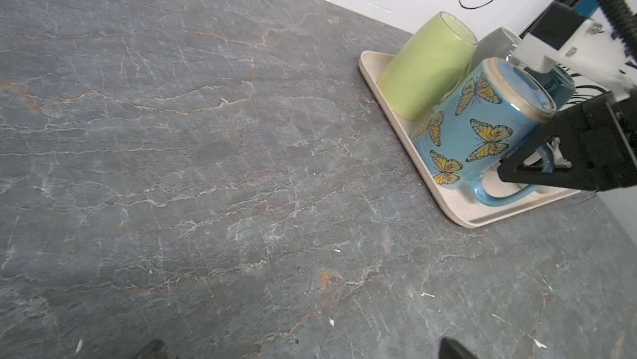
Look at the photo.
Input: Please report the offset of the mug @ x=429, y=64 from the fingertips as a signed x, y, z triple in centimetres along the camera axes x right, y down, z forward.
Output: (14.7, -18.3, 24.7)
